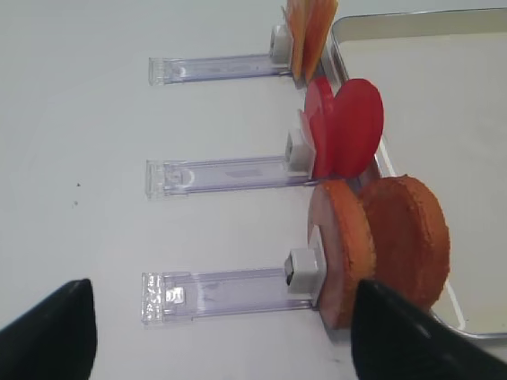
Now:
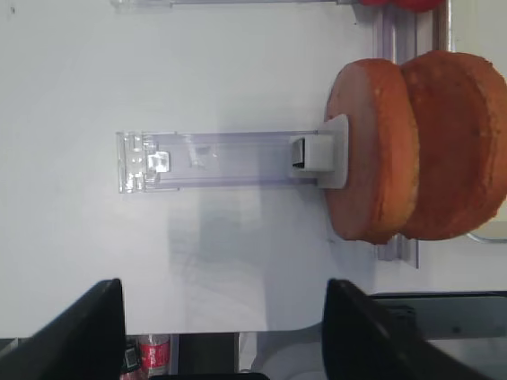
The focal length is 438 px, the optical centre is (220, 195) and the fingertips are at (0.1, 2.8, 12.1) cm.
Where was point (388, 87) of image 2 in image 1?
[340, 195]
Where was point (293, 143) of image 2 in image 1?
[285, 263]
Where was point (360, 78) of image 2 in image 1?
[321, 195]
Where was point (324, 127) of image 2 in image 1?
[308, 247]
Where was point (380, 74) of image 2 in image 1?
[334, 188]
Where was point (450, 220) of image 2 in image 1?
[416, 283]
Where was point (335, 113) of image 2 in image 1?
[311, 229]
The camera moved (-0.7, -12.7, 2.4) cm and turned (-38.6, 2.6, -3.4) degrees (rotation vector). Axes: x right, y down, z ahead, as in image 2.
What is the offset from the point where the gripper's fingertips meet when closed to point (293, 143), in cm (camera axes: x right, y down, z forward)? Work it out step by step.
In image 1: (285, 263)
Lens distortion: small
With the camera's turn undone = (285, 263) rotated by (38.6, -2.6, 3.4) degrees = (277, -51)
Shift in y = -51 - 143 = -194 px
Pixels from centre = -51 - 195 = -246 px
Depth = (focal length * move down - pixels from centre * move ahead) / shift = (438 * (-12.7) - (-246) * 2.4) / (-194) = (-5562.6 - (-590.4)) / (-194) = -4972.2 / (-194) = 25.6 cm
Right of the camera = (x - centre x) * depth / focal length = (293 - 220) * 25.6 / 438 = 4.3 cm
Down from the camera = (y - centre y) * depth / focal length = (143 - 195) * 25.6 / 438 = -3.0 cm
Offset = (right, down, depth) - fingertips = (4.3, -3.0, 25.6) - (0.1, 2.8, 12.1) = (4.2, -5.8, 13.5) cm
Between the fingers? no
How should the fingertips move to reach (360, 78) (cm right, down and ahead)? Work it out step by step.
In image 1: (321, 195)
Lens distortion: small
With the camera's turn undone = (321, 195) rotated by (38.6, -2.6, 3.4) degrees = (334, -144)
Shift in y = -144 - 78 = -222 px
Pixels from centre = -144 - 195 = -339 px
Depth = (focal length * move down - pixels from centre * move ahead) / shift = (438 * (-12.7) - (-339) * 2.4) / (-222) = (-5562.6 - (-813.6)) / (-222) = -4749 / (-222) = 21.4 cm
Right of the camera = (x - centre x) * depth / focal length = (360 - 220) * 21.4 / 438 = 6.8 cm
Down from the camera = (y - centre y) * depth / focal length = (78 - 195) * 21.4 / 438 = -5.7 cm
Offset = (right, down, depth) - fingertips = (6.8, -5.7, 21.4) - (0.1, 2.8, 12.1) = (6.7, -8.5, 9.3) cm
Between the fingers? no
